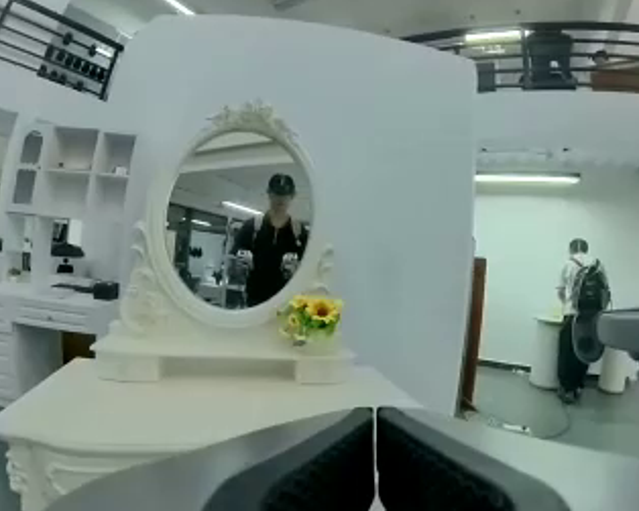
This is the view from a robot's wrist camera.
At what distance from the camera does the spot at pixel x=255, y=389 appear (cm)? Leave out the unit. 79.3
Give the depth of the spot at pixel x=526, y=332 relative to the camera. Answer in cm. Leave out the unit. 306.0
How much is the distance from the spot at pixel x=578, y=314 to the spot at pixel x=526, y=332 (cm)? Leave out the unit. 90.8
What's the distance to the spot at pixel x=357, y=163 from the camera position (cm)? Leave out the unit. 128.2
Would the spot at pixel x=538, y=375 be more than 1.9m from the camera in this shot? Yes.
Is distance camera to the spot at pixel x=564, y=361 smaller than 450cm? Yes.
